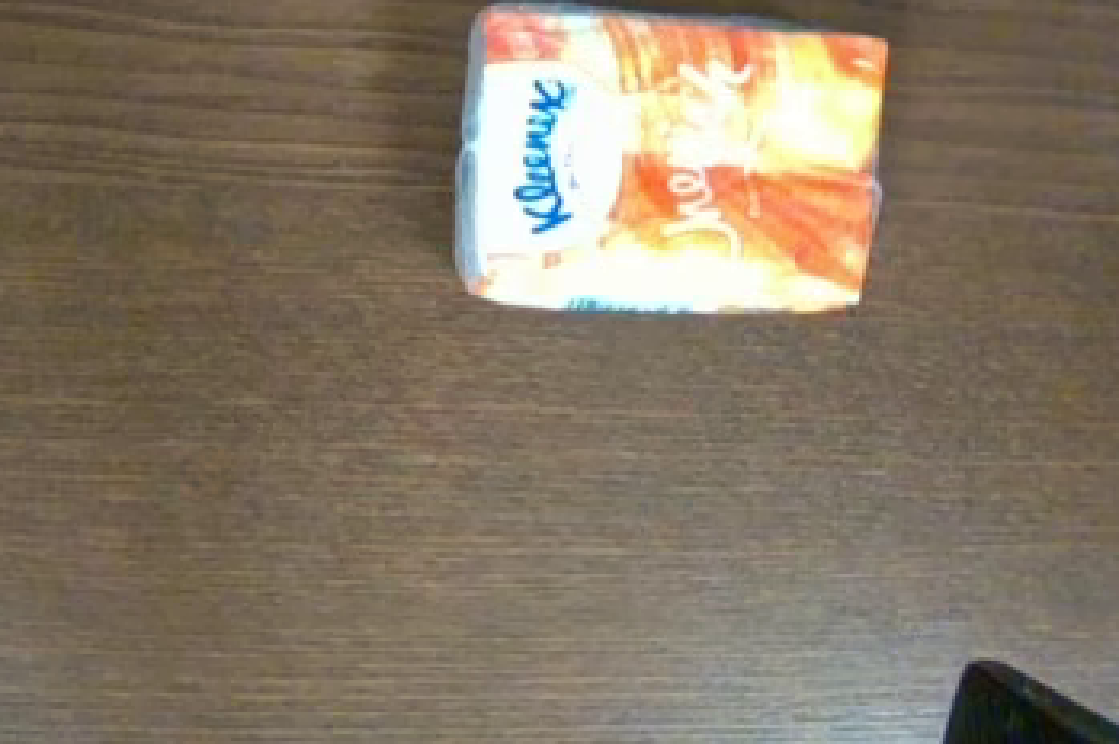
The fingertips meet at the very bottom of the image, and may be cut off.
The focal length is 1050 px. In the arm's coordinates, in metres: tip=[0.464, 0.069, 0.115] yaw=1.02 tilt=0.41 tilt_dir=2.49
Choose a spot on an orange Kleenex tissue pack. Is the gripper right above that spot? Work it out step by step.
Orange Kleenex tissue pack: pixel (668, 165)
Going straight down, the gripper lands at: (409, 493)
Error right in the image ≈ 0.046 m
Error up in the image ≈ 0.065 m
Image right, in the arm's axes = (cos(yaw), sin(yaw)) = (cos(1.02), sin(1.02)) = (0.523, 0.852)
Image up, in the arm's axes = (-sin(yaw), cos(yaw)) = (-0.852, 0.523)
Move = error right * image right + error up * image up = 0.046 * (0.523, 0.852) + 0.065 * (-0.852, 0.523) = (-0.031, 0.073) m
Goal = tip + move = (0.464, 0.069) + (-0.031, 0.073) = (0.433, 0.142) m
Distance to move = sqrt((-0.031)^2 + 0.073^2) = 0.079 m
Lined up (within 0.02 m)? 0.079 >= 0.02, so no
